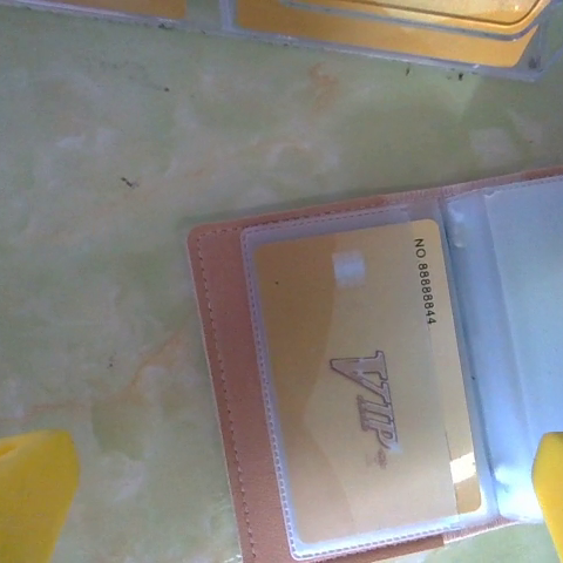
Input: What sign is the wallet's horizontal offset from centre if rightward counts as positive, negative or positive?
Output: Positive.
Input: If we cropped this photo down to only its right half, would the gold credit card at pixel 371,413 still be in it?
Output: Yes.
